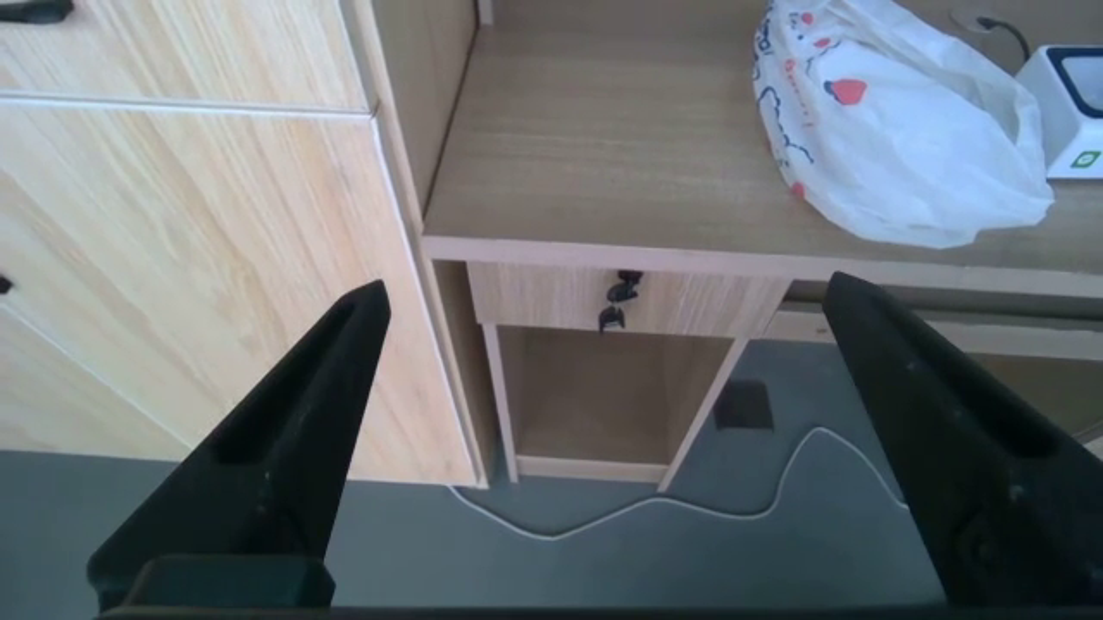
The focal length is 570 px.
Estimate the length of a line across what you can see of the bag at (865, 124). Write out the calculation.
Actual size ≈ 24.5 cm
Edges: (764, 124), (1041, 124)
Size in pixels = 1041 - 764 = 277 px
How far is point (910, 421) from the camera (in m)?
0.097
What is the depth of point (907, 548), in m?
1.013
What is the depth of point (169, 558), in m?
0.067
